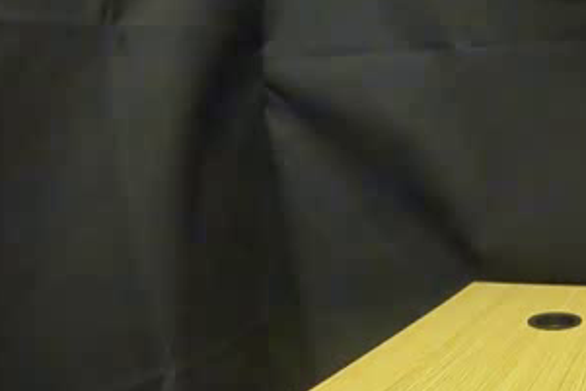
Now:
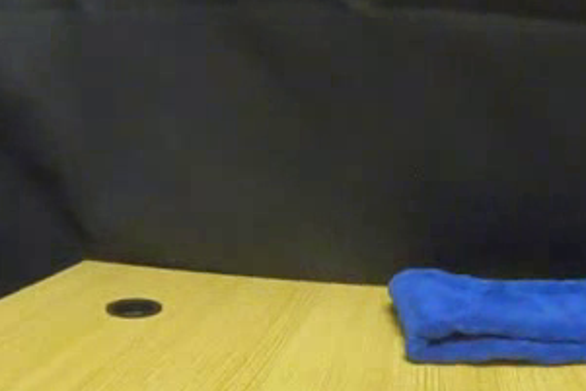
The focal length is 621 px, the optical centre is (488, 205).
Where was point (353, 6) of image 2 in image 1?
out of view
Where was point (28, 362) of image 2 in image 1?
[486, 374]
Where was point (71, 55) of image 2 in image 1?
[450, 89]
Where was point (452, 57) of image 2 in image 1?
out of view
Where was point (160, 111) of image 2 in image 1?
[554, 137]
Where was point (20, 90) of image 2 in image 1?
[398, 124]
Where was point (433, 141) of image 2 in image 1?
out of view
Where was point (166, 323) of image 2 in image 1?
out of view
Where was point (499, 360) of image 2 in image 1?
out of view
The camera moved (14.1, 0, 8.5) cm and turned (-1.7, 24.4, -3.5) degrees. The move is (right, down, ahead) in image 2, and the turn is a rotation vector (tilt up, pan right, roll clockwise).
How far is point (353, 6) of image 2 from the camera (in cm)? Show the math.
Same point in image 1: out of view, so can't triangulate
Estimated depth ~ 60.2 cm
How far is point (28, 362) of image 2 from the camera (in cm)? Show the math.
Same point in image 1: (486, 374)
Lens distortion: too large to triangulate
Estimated depth ~ 37.7 cm
